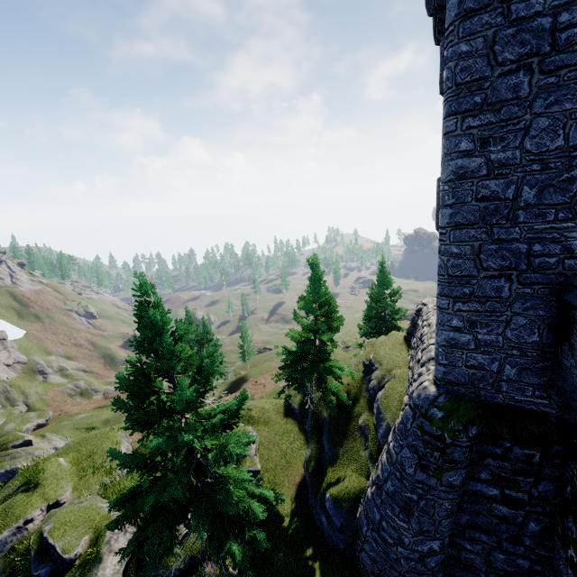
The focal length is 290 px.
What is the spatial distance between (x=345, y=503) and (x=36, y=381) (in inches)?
2936

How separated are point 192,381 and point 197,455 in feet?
9.85

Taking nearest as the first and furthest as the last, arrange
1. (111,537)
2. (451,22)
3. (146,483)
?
(451,22) → (146,483) → (111,537)

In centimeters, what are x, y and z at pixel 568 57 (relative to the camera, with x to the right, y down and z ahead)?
(614, -507, 633)

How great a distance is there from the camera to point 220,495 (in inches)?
338

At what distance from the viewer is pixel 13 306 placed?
73.6 meters

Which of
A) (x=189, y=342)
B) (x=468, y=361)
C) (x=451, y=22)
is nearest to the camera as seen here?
(x=451, y=22)

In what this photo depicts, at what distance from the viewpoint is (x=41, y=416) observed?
49.4 meters

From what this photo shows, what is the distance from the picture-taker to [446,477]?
9031 millimetres

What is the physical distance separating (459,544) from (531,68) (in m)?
14.0

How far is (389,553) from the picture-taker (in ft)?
33.1

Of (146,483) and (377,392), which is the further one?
(377,392)

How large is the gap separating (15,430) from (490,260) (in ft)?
215

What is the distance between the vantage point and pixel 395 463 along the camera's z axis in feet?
33.4

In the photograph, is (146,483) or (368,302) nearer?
(146,483)

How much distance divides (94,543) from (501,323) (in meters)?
17.3

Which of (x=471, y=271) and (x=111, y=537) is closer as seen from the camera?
(x=471, y=271)

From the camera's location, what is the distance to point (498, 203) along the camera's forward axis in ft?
24.8

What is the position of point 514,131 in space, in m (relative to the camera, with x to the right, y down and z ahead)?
(5.51, -3.84, 7.04)

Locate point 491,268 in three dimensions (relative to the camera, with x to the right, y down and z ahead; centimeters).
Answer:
(563, -56, 799)

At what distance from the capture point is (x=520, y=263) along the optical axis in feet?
25.2

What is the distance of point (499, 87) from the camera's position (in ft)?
22.8

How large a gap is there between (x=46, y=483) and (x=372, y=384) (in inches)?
716
